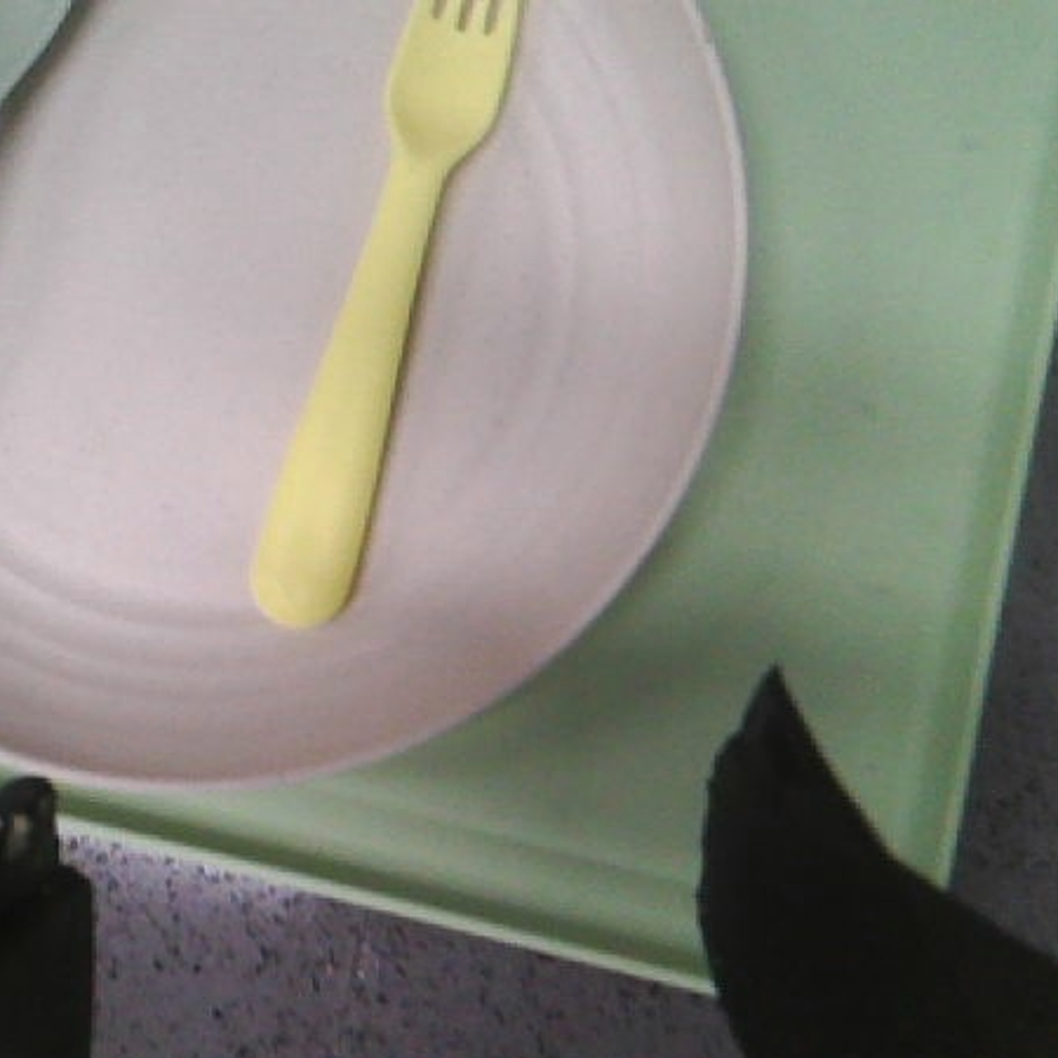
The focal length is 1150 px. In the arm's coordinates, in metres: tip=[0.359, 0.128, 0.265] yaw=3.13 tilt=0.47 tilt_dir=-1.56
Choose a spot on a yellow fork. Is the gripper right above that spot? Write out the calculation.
Yellow fork: pixel (452, 64)
Going straight down, the gripper lands at: (398, 763)
Offset right in the picture ≈ 0.017 m
Offset up in the picture ≈ 0.155 m
Picture right, in the arm's axes = (cos(yaw), sin(yaw)) = (cos(3.13), sin(3.13)) = (-1.000, 0.012)
Picture up, in the arm's axes = (-sin(yaw), cos(yaw)) = (-0.012, -1.000)
Move = offset right · picture right + offset up · picture up = 0.017 · (-1.000, 0.012) + 0.155 · (-0.012, -1.000) = (-0.019, -0.155) m
Target = tip + move = (0.359, 0.128) + (-0.019, -0.155) = (0.340, -0.027) m
Length of the move = √((-0.019)² + (-0.155)²) = 0.156 m
Lined up (within 0.02 m)? 0.156 ≥ 0.02, so no
